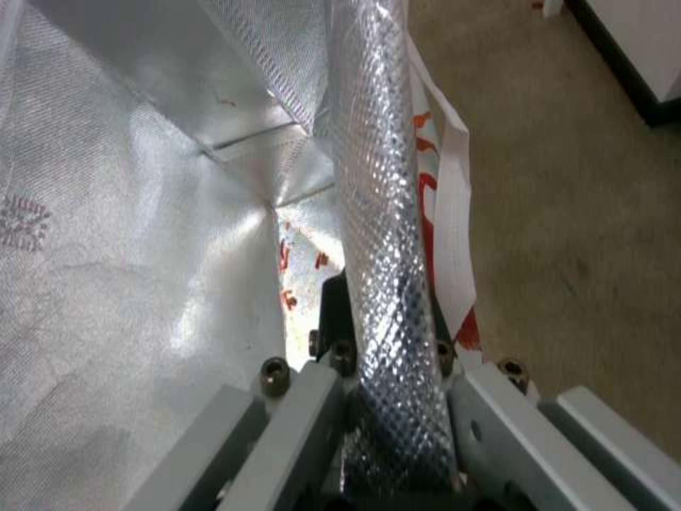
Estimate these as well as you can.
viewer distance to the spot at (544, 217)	85.6 centimeters
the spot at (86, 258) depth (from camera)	20.7 centimeters
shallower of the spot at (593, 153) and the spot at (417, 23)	the spot at (593, 153)
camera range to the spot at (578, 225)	83.5 centimeters
